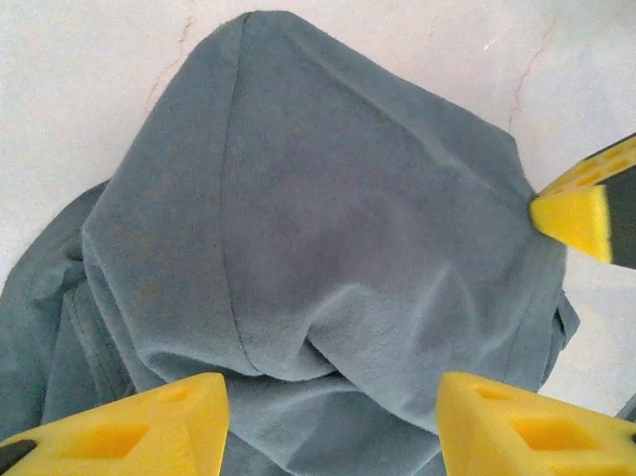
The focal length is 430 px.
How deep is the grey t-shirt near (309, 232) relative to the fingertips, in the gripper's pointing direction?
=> 6.9cm ahead.
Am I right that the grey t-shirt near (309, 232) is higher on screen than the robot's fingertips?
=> Yes.
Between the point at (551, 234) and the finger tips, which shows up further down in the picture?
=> In the picture, the finger tips appear further down.
